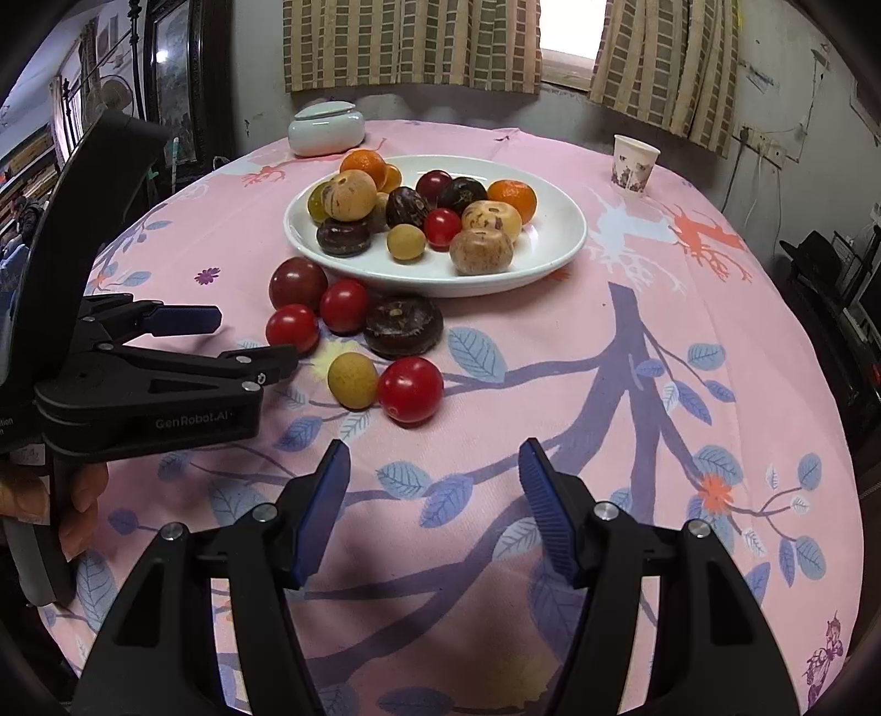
the red tomato at (411, 384) real width: 3.0 centimeters
the white plate vs the small yellow fruit at (353, 379) nearer camera: The small yellow fruit
